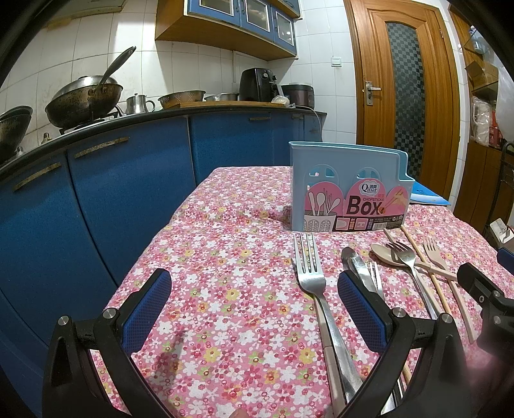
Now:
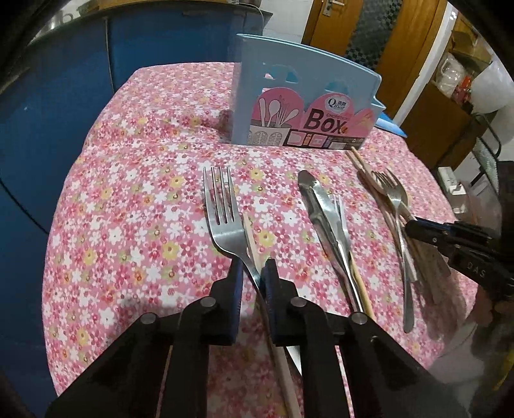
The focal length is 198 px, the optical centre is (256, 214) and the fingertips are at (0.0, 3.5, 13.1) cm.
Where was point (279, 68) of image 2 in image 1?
[319, 167]
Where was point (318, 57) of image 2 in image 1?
[346, 152]
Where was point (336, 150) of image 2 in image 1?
[378, 230]
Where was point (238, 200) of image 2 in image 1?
[291, 267]
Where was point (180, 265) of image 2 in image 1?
[237, 304]
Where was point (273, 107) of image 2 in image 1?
[320, 199]
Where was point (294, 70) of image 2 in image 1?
[331, 167]
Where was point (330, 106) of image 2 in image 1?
[364, 191]
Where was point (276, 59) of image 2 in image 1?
[317, 160]
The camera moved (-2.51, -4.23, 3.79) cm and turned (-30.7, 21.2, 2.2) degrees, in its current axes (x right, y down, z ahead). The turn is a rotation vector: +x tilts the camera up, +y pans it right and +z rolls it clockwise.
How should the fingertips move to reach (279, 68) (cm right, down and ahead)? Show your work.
Match in image 1: (319, 167)
Lens distortion: too large to triangulate
Depth ≈ 13.6 cm
Right of the camera ≈ 2.0 cm
Down from the camera ≈ -12.5 cm
Offset = (right, down, depth) - fingertips = (2.0, -12.5, 13.6) - (0.0, 3.5, 13.1) = (2.0, -16.0, 0.5) cm
Between the fingers? no
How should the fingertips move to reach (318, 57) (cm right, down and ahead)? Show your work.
Match in image 1: (346, 152)
Lens distortion: too large to triangulate
Depth ≈ 12.5 cm
Right of the camera ≈ 5.4 cm
Down from the camera ≈ -13.7 cm
Offset = (right, down, depth) - fingertips = (5.4, -13.7, 12.5) - (0.0, 3.5, 13.1) = (5.4, -17.2, -0.6) cm
Between the fingers? no
